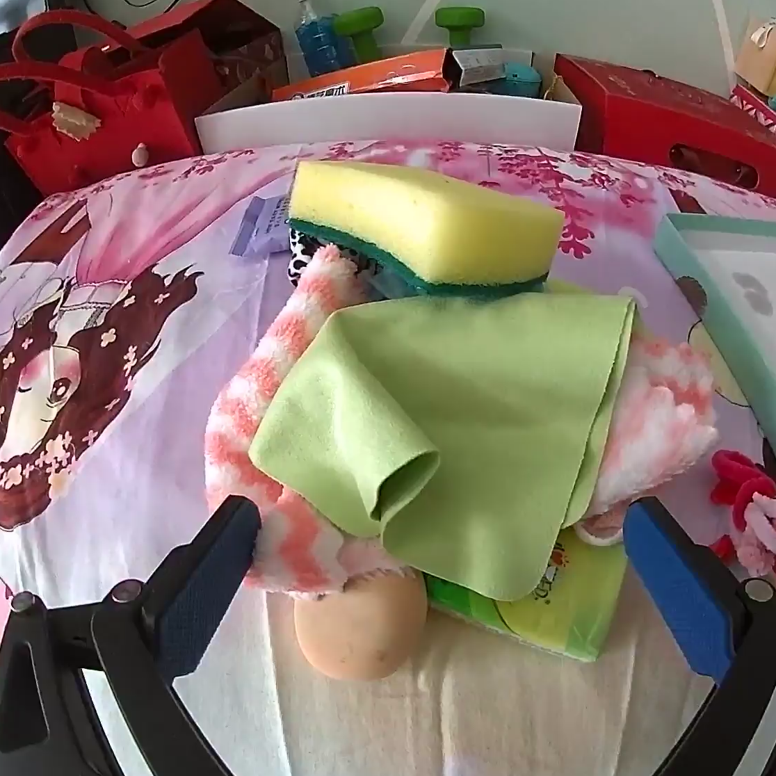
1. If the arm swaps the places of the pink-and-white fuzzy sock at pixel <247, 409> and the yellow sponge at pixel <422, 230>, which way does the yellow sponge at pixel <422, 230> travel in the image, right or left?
Left.
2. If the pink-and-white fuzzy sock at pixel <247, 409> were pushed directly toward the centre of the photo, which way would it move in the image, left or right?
Right.
